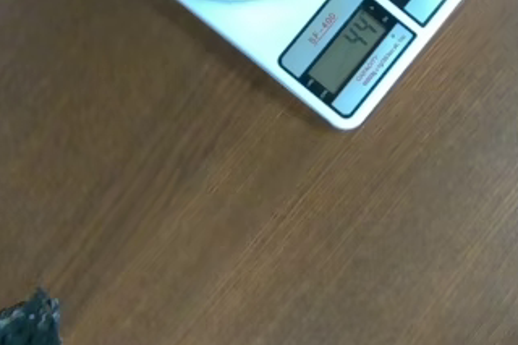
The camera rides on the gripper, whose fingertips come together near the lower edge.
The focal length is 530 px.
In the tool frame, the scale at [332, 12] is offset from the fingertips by 14 mm right, 7 mm up and 250 mm forward.
